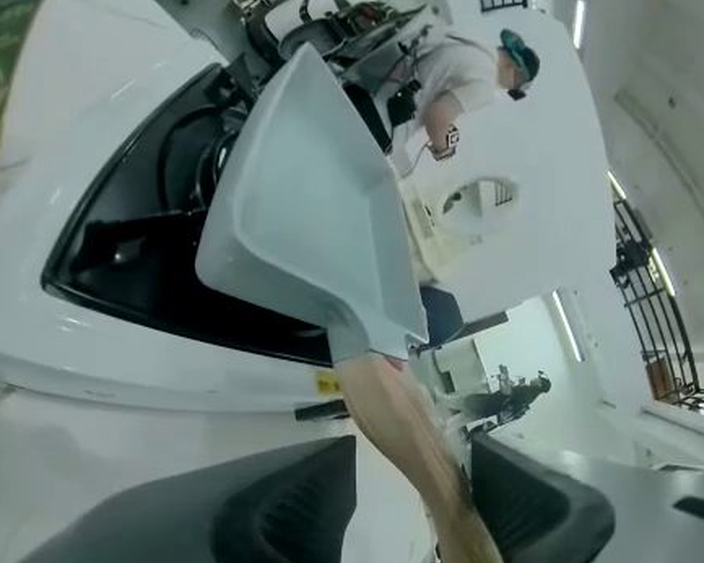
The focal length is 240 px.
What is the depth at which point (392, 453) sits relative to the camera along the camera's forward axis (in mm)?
79

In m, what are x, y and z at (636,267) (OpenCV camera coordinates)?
(3.937, -0.401, 2.063)

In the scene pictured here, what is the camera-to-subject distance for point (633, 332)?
1825 mm

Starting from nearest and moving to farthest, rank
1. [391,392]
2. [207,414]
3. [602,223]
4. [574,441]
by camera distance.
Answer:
[391,392] < [207,414] < [602,223] < [574,441]

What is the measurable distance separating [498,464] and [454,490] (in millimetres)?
22

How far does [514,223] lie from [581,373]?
3461 mm

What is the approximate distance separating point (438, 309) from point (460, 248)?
0.526 m

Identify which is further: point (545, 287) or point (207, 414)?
point (545, 287)

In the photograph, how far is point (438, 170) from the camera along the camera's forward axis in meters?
1.992

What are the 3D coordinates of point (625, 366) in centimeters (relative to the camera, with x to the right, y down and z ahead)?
(362.1, 103.6, 188.0)

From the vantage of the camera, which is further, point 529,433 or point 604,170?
point 529,433

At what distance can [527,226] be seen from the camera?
151.7 cm

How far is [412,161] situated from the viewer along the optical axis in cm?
216.6

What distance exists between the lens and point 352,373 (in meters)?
0.096

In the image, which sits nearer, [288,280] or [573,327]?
[288,280]

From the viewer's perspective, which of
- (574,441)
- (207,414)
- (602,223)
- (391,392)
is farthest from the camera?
(574,441)

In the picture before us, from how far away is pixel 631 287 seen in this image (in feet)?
6.751

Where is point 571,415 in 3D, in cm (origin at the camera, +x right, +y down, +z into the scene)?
(362.5, 220.9, 266.3)

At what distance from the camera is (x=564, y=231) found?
54.29 inches

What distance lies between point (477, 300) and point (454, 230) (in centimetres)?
57.1

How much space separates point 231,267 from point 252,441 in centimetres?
14.9

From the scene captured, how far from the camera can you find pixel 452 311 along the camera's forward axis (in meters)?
1.572

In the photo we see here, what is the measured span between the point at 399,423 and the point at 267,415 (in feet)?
0.468
